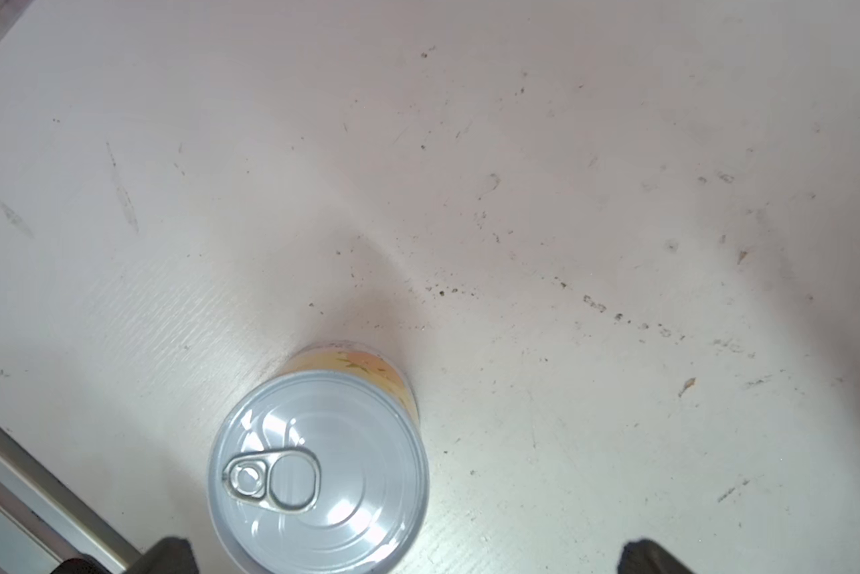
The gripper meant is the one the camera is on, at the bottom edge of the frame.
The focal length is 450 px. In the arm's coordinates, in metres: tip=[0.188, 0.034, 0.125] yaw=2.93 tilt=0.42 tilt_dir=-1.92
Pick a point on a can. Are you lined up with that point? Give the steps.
Can: at (320, 467)
Going straight down, the gripper lands at: (394, 461)
Error right in the picture ≈ -0.024 m
Error up in the picture ≈ -0.001 m
Picture right, in the arm's axes = (cos(yaw), sin(yaw)) = (cos(2.93), sin(2.93)) = (-0.978, 0.210)
Picture up, in the arm's axes = (-sin(yaw), cos(yaw)) = (-0.210, -0.978)
Move = error right · picture right + error up · picture up = -0.024 · (-0.978, 0.210) + (-0.001) · (-0.210, -0.978) = (0.024, -0.004) m
New position = tip + move = (0.188, 0.034) + (0.024, -0.004) = (0.212, 0.030) m
Length of the move = √(0.024² + (-0.004)²) = 0.024 m
Lined up (within 0.02 m)? 0.024 ≥ 0.02, so no
